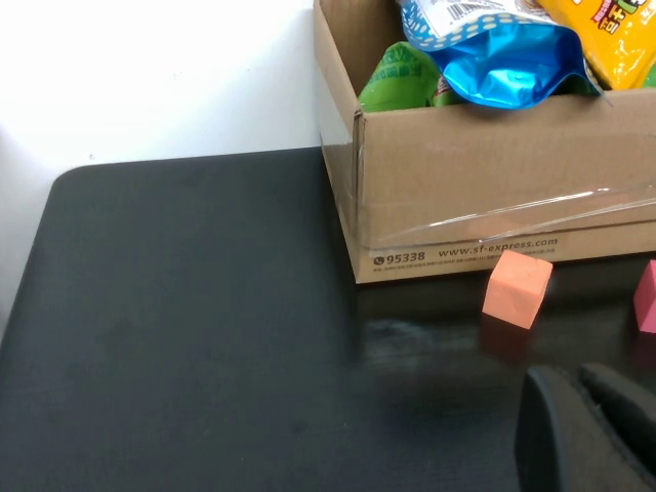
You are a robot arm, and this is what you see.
[INFO] breadth of the orange cube at (517, 290): 39 mm.
